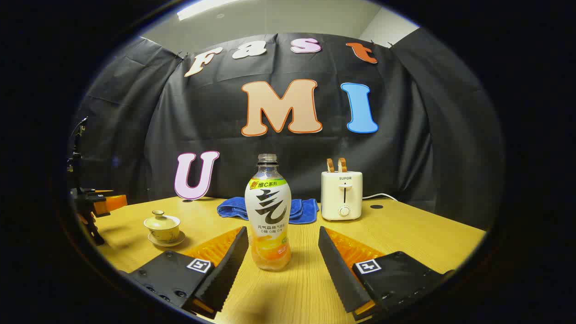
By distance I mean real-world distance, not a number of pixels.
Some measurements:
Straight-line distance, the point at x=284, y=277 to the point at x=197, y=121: 0.97 m.
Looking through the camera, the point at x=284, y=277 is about 0.17 m away.
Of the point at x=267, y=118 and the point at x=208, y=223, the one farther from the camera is the point at x=267, y=118.
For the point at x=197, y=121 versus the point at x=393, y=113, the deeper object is the point at x=197, y=121.
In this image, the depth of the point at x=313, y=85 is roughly 0.68 m.
